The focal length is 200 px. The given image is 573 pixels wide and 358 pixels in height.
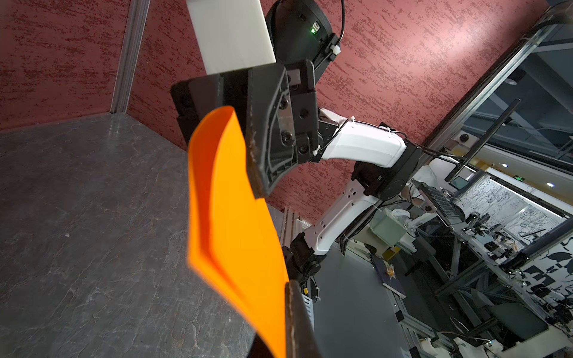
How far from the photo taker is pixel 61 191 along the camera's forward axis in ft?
1.407

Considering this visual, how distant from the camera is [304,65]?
0.484 ft

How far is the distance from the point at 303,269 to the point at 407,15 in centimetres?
73.1

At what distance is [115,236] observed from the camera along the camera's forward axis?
1.383 ft

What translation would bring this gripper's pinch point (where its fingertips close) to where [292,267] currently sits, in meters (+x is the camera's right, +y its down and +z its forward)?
(0.021, 0.173, 0.436)

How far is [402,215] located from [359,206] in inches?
22.94

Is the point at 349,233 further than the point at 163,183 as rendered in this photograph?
No

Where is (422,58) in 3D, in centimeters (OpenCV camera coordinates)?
(42.6, -34.4, 61.9)

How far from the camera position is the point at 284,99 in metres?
0.124

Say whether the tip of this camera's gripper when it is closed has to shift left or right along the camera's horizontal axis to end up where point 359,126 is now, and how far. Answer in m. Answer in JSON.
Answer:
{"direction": "right", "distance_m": 0.120}

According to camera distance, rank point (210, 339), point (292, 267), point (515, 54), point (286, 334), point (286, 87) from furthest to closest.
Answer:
1. point (515, 54)
2. point (292, 267)
3. point (210, 339)
4. point (286, 87)
5. point (286, 334)

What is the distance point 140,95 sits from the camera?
74.2 centimetres

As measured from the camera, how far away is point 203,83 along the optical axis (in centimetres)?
12.0

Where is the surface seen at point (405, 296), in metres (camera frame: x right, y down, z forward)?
(0.509, 0.468, 0.843)

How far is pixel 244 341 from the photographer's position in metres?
0.409

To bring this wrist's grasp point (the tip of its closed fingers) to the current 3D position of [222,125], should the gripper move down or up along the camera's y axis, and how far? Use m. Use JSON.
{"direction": "up", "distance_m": 0.068}

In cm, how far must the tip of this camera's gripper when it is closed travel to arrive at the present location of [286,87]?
10.6

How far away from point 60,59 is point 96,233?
44.5 centimetres

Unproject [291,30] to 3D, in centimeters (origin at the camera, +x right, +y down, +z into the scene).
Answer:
(0.6, -12.8, 18.7)

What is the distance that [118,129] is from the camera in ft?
2.192

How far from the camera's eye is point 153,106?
0.752m

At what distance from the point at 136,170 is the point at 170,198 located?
12.9 centimetres

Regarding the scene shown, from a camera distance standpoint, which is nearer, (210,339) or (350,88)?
(210,339)

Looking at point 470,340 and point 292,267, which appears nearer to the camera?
point 292,267

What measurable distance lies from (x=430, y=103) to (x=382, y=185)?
45.9cm

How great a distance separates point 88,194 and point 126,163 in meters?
0.147

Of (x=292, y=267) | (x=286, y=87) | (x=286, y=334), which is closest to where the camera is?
(x=286, y=334)
